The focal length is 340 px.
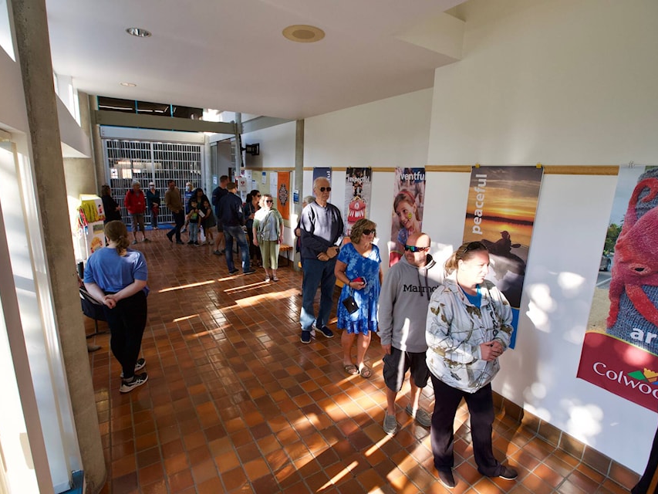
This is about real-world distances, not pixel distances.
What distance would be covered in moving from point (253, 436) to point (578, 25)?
3770 mm

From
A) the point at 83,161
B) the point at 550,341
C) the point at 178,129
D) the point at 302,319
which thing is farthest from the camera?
the point at 178,129

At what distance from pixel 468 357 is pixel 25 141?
8.82 feet

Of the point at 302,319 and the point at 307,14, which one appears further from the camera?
the point at 302,319

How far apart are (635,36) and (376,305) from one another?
2642 millimetres

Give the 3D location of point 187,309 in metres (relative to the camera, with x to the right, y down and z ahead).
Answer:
(-2.06, 0.91, 4.92)

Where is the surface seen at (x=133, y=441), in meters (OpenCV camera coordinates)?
(-1.49, 1.48, 2.57)

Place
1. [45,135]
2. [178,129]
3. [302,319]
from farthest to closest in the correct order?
[178,129] → [302,319] → [45,135]

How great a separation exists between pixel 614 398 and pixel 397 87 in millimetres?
3639

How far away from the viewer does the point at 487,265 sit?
206 cm

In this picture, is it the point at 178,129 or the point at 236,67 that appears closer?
the point at 236,67

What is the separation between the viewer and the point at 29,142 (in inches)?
68.8

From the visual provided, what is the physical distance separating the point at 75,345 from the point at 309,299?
8.08 ft

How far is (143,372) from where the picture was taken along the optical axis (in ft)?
11.0

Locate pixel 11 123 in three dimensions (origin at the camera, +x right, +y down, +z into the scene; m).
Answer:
(-1.41, -0.55, 1.50)

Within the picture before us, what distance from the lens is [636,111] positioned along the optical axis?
2.11 m

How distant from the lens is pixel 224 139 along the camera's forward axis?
1121cm

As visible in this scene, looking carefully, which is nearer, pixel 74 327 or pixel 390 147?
pixel 74 327

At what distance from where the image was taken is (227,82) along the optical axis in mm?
4091

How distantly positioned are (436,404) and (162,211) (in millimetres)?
12768

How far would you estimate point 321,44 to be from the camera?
9.28 ft

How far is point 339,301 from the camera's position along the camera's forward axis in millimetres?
3290

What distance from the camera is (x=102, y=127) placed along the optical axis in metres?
10.5
